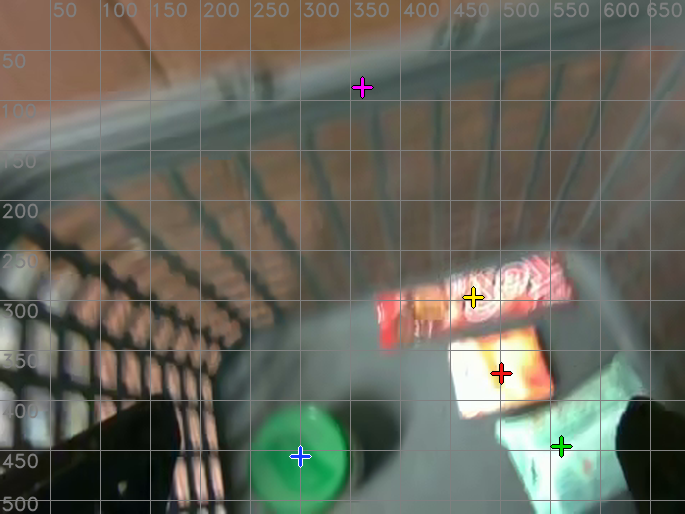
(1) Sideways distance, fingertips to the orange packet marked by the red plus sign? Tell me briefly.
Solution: Should be 85 millimeters to the right.
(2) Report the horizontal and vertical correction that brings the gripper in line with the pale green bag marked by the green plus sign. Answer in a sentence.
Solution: It needs 123 millimeters to the right and 200 millimeters down.
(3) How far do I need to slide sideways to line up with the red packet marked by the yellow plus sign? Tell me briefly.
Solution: About 69 millimeters to the right, I think.
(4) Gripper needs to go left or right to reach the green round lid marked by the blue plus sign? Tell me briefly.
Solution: left
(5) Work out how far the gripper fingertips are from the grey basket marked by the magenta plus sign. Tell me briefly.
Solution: About 175 millimeters.
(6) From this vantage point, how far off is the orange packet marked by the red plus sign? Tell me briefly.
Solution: Around 365 millimeters.
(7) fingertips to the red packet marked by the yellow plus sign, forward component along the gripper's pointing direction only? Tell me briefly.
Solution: Around 280 millimeters to go.
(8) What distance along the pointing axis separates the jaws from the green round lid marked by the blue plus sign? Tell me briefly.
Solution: 140 millimeters or so.
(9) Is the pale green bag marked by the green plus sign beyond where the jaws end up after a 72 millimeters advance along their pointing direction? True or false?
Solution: True
